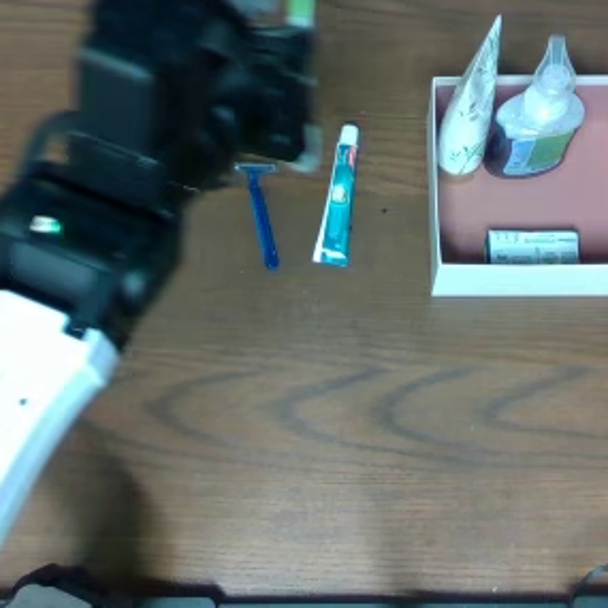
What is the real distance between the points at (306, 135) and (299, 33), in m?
0.079
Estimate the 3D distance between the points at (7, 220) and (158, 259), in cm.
7.3
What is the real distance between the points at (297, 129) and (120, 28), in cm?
14.6
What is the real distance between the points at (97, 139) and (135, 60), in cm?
5.2
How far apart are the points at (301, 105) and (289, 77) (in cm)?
1.8
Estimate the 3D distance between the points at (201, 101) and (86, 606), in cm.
38.8
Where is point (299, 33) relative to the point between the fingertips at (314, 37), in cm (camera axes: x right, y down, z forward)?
-0.8, 0.7, -4.2
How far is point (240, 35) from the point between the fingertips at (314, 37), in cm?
8.2
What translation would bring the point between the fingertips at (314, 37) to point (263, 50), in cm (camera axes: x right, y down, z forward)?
-2.8, 2.7, -8.5
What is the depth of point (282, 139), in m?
0.587
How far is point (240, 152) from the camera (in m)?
0.559
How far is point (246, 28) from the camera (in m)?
0.597
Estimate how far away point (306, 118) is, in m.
0.569
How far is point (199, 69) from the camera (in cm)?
46.9
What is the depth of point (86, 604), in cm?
67.7
